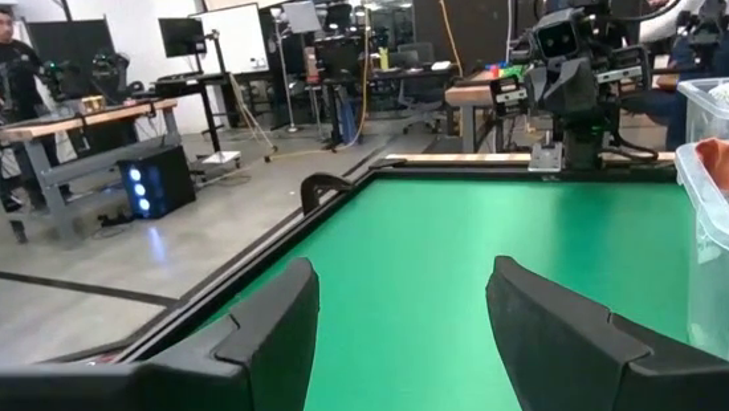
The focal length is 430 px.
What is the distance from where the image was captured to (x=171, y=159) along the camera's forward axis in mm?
3638

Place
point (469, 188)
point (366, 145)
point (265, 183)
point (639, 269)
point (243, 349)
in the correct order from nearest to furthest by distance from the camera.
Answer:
point (243, 349) → point (639, 269) → point (469, 188) → point (265, 183) → point (366, 145)

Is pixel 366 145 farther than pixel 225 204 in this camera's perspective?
Yes

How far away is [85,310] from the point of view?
7.308ft

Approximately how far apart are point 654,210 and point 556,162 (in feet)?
0.638

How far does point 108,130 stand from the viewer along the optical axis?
345.6cm

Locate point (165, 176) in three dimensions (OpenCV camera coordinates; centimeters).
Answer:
(-167.1, -23.8, 356.9)

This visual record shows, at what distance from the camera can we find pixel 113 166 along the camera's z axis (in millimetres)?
3420

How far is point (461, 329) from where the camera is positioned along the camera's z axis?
0.379 m

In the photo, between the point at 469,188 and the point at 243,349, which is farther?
the point at 469,188

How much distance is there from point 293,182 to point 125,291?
6.261 feet

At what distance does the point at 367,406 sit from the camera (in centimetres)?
31.3

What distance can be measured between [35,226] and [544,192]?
430.8 cm

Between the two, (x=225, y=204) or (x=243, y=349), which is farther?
(x=225, y=204)

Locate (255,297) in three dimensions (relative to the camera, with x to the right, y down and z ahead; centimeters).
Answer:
(-2.1, 1.7, 8.0)

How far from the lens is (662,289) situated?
1.301ft

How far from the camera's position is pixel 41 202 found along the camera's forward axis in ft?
10.570

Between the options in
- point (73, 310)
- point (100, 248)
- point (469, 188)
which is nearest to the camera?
point (469, 188)

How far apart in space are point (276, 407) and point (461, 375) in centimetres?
29.0

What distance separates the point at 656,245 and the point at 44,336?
2.510 meters

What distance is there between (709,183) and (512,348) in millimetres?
229

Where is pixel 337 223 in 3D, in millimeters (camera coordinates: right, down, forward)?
(-41, 27, 643)

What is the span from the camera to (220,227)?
3.165 m
